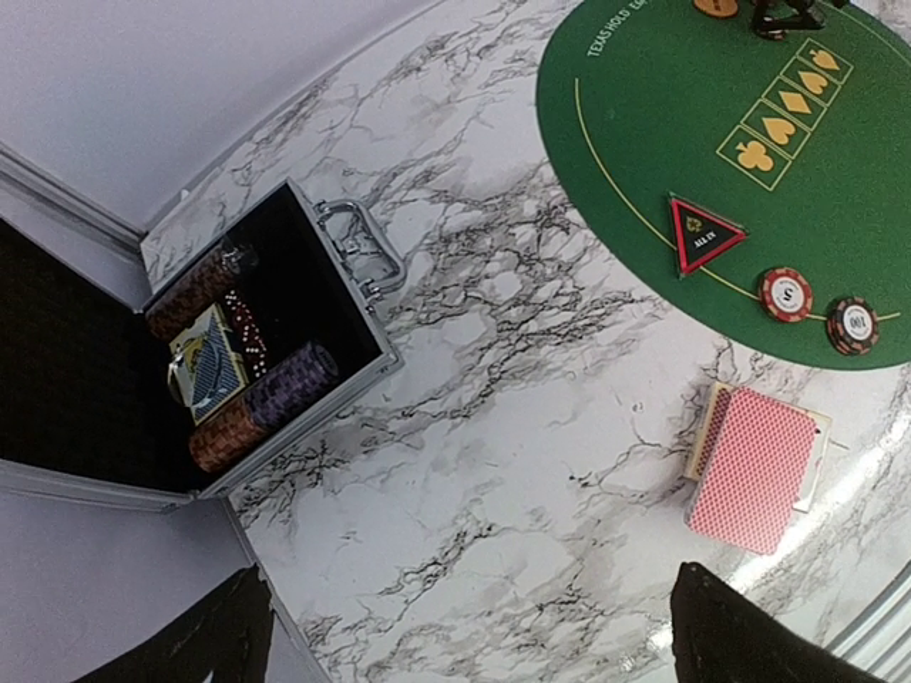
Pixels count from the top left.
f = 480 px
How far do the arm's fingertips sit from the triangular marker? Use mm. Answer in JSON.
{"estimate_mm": 318}
